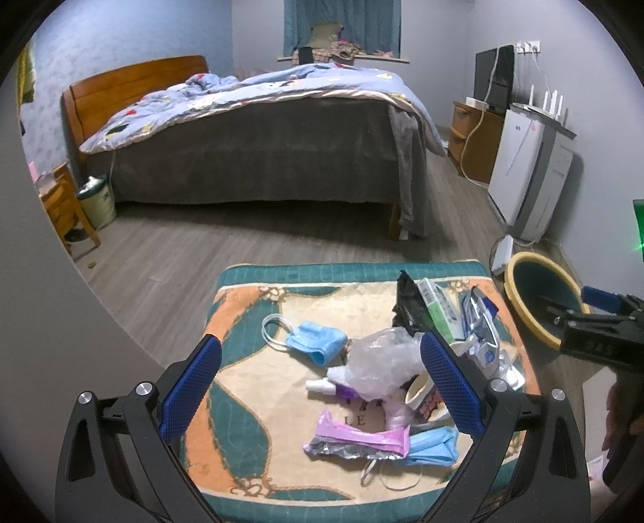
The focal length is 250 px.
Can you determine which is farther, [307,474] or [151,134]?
[151,134]

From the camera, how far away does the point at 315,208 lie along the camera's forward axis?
103.7 centimetres

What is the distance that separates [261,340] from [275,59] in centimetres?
346.2

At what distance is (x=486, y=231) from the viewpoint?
36.74 inches

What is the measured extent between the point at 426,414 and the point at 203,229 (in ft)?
3.27

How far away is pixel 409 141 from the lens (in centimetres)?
61.0

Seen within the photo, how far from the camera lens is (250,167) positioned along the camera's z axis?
818 mm

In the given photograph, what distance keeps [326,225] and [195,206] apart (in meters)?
0.67

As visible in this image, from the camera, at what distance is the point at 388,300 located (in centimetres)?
38.9

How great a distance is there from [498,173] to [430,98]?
207.1 cm

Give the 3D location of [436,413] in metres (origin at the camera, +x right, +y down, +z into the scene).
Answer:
(0.137, 0.177, 0.236)

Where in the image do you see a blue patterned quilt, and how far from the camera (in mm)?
(258, 93), 696 mm

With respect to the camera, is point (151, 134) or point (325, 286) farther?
point (151, 134)

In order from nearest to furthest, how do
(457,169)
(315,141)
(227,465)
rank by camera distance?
(227,465) < (315,141) < (457,169)

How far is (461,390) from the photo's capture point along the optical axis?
68mm

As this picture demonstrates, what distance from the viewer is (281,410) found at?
26.6cm

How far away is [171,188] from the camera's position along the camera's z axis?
37.98 inches

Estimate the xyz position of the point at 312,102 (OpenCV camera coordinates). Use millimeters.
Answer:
(-30, -510, 655)
